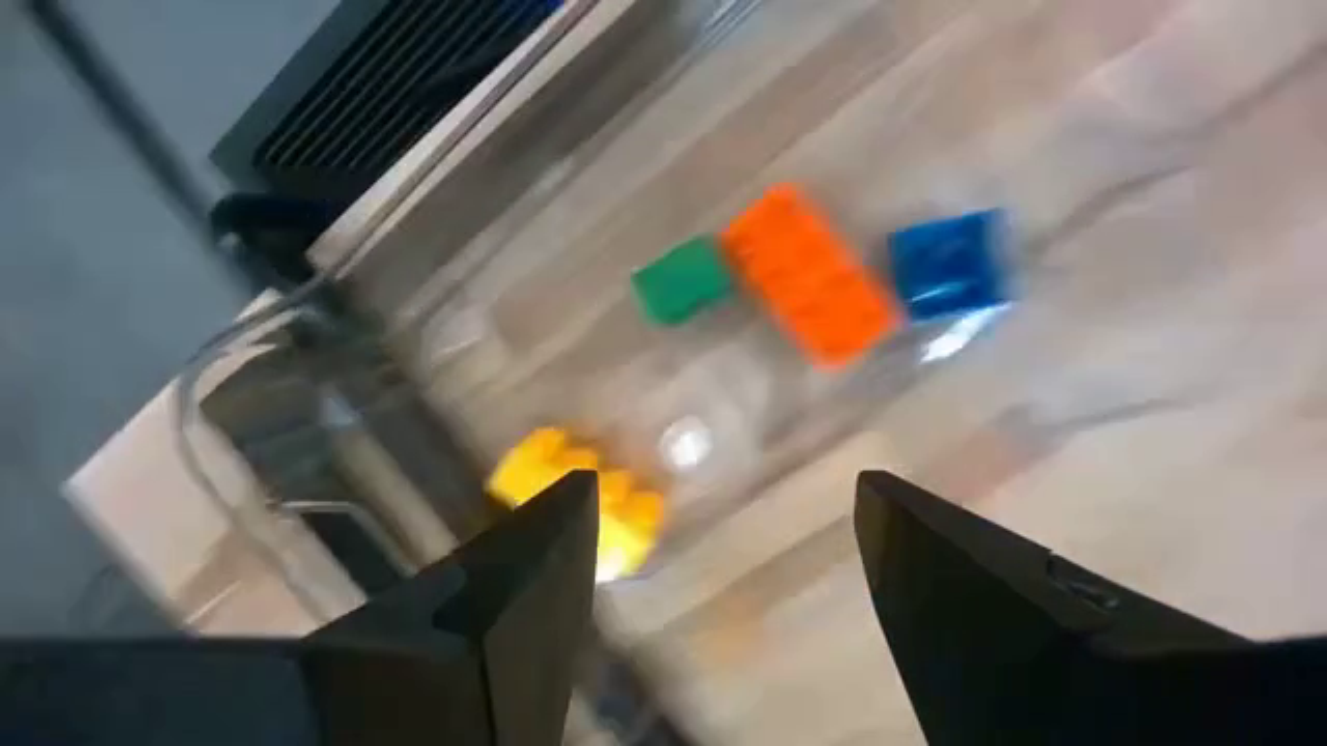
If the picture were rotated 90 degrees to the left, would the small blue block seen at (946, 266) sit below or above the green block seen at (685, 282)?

above

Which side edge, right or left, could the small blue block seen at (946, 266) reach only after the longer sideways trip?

left

